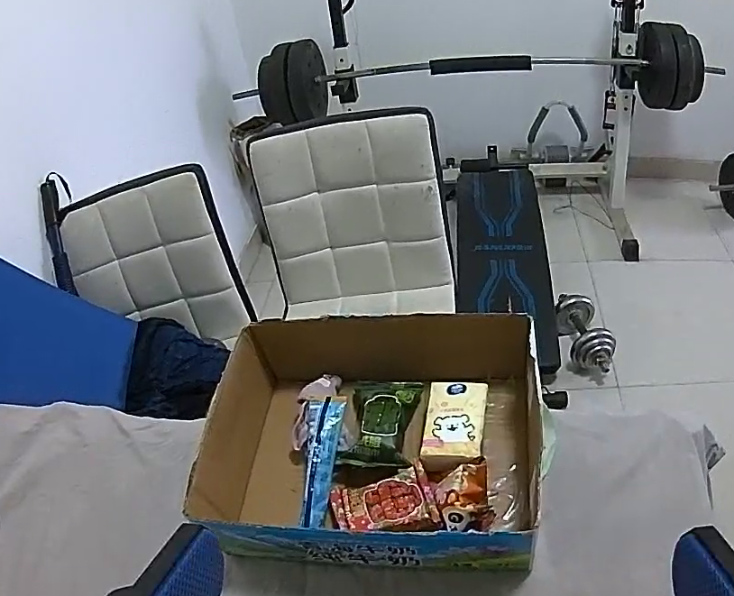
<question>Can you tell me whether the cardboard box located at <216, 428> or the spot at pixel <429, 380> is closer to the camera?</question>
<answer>The cardboard box located at <216, 428>.</answer>
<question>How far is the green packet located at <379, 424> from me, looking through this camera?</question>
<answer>22.4 inches.</answer>
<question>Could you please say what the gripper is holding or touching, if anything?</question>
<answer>The gripper is not holding anything.</answer>
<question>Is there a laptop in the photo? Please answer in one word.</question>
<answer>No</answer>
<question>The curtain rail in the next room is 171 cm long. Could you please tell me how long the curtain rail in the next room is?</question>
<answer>The curtain rail in the next room is 171 cm long.</answer>
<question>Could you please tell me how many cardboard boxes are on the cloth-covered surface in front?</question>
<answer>One box.</answer>
